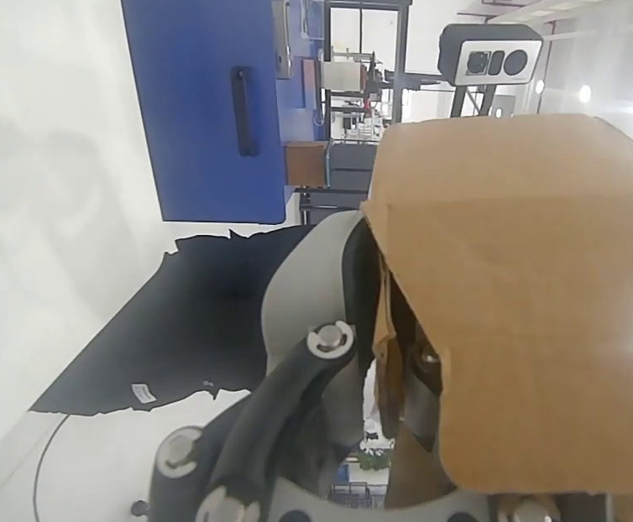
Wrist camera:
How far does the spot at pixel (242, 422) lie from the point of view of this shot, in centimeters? It's 8.0 centimeters away.
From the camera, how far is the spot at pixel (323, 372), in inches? About 3.4 inches.
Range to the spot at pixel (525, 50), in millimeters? About 249 millimeters from the camera.
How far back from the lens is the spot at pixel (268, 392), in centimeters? Around 8.4 centimeters.
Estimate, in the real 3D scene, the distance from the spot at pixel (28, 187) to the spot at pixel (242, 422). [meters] Roughly 0.410 meters.
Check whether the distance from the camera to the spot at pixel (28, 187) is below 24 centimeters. no
